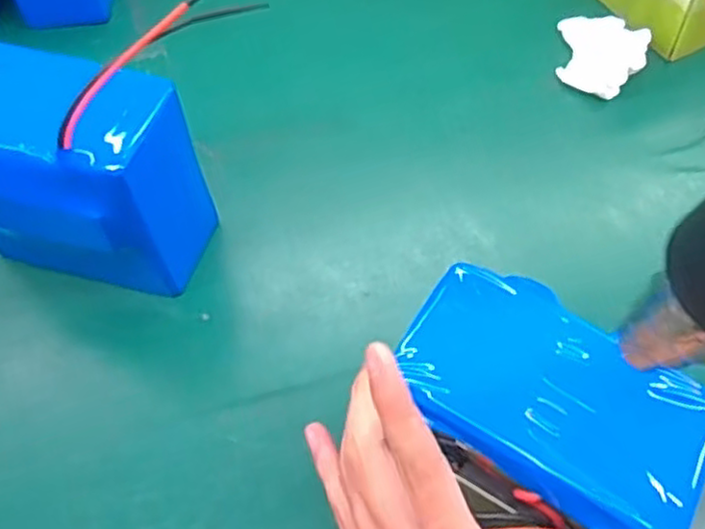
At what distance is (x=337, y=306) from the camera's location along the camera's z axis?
50.8 cm

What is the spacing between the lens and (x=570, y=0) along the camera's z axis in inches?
25.99

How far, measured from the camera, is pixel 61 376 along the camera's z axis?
498 millimetres

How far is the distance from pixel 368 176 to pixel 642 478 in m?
0.329

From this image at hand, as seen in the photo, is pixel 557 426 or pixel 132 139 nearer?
pixel 557 426

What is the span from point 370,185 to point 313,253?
75mm

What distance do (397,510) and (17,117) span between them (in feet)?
0.959

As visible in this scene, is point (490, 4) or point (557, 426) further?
point (490, 4)

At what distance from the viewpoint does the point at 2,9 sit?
64.2 centimetres

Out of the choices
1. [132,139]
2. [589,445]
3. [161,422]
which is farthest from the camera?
[161,422]

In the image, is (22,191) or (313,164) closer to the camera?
(22,191)

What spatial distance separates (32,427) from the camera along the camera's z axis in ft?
1.566

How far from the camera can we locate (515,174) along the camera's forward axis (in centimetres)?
56.7

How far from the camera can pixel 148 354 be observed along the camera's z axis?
0.502 m

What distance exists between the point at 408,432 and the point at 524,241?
283 millimetres

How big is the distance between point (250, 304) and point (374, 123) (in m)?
0.187

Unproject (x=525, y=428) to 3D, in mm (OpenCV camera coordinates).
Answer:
(76, 69, 311)

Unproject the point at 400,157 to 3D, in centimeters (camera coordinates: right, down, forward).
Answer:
(4.1, -9.0, 57.3)

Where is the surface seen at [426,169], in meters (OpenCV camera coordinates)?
(0.062, -0.079, 0.569)

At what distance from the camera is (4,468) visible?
0.462 meters

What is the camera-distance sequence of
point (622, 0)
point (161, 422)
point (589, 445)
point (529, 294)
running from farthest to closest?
point (622, 0) → point (161, 422) → point (529, 294) → point (589, 445)

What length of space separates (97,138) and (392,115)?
26.6 cm

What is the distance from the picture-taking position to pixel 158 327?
512 mm
